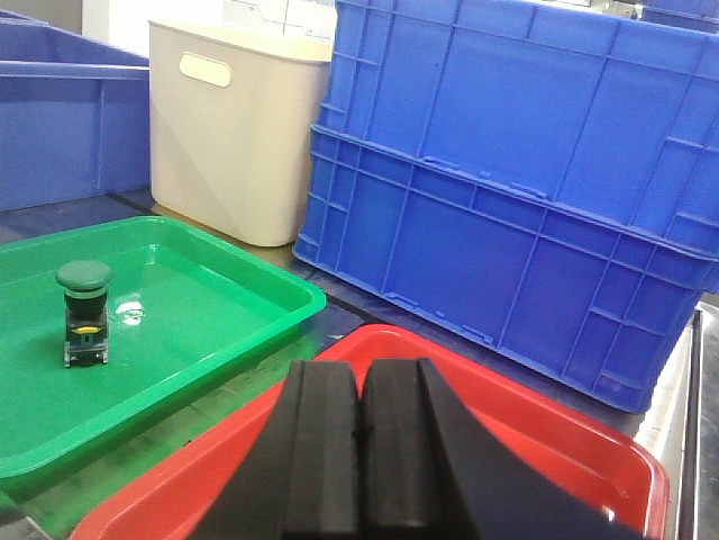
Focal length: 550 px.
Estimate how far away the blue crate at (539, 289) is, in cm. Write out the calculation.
Actual span: about 39.5 cm
Edges: (307, 210), (678, 337)
Span in pixels = sqrt((678 - 307)^2 + (337 - 210)^2) = 392 px
Depth = focal length * actual span / span in pixels = 550 * 39.5 / 392 = 55.4 cm
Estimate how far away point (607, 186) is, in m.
0.477
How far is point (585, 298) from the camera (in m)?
0.508
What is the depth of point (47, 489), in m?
0.330
